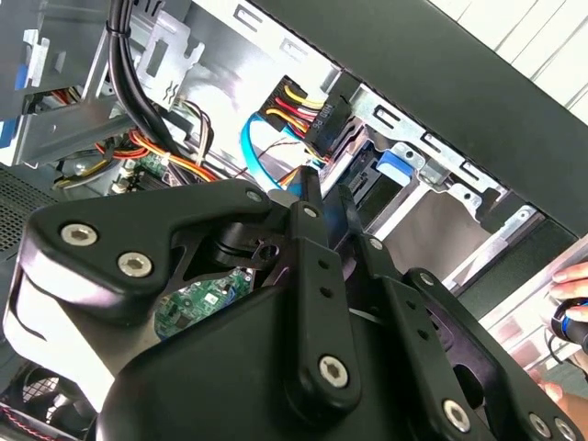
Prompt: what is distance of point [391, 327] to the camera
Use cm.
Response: About 8.8 cm.

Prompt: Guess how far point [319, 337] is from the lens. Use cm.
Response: Close to 6.9 cm.

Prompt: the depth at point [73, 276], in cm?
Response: Its depth is about 6.4 cm.

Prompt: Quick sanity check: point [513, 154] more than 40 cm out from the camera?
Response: No.

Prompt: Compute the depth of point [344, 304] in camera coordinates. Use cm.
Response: About 8.2 cm from the camera.

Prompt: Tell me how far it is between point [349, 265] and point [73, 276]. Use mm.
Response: It comes to 83 mm.

